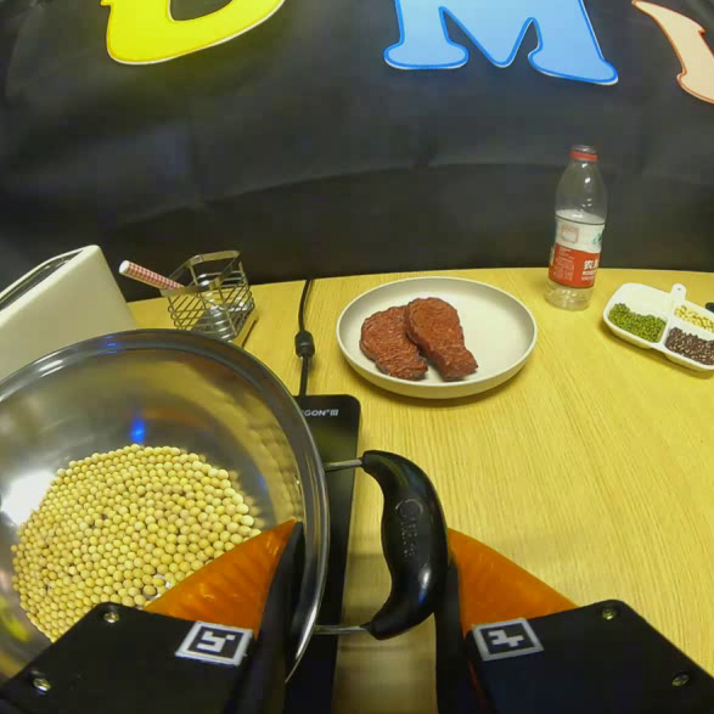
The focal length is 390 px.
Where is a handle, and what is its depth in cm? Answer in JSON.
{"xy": [412, 509], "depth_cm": 11.3}
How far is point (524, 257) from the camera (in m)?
0.506
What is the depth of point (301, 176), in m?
0.452
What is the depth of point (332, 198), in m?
0.470
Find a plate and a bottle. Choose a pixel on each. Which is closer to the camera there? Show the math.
Plate: pixel (493, 314), depth ≈ 41.6 cm
Bottle: pixel (579, 190), depth ≈ 33.3 cm
Comparison: 33.3 < 41.6
Answer: bottle
